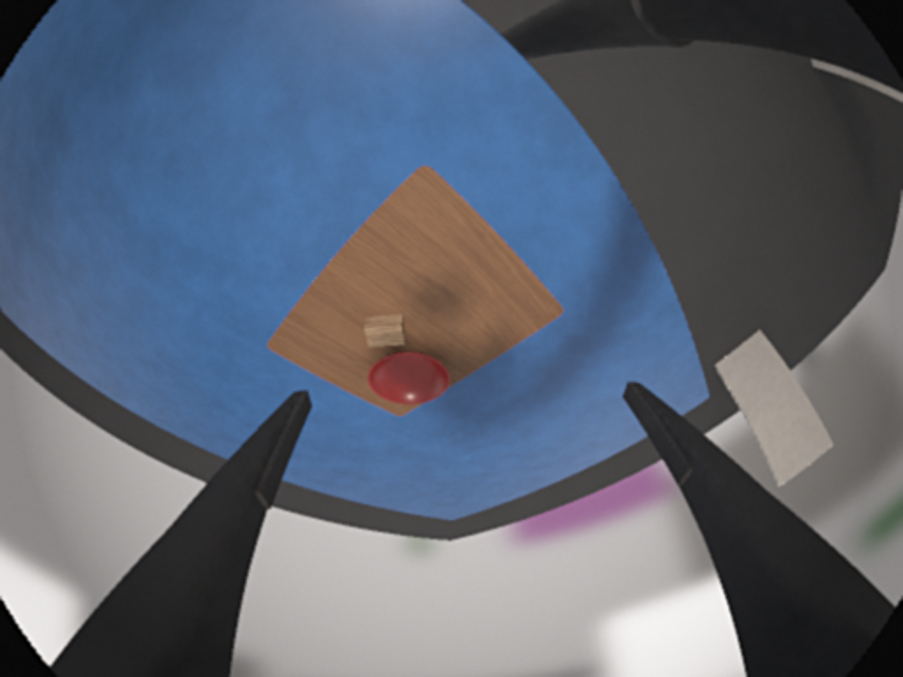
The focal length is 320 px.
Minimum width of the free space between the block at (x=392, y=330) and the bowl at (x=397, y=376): 0.011m
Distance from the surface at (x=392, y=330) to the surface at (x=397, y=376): 0.106m
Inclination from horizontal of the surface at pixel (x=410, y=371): 0 degrees
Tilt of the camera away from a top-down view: 45 degrees
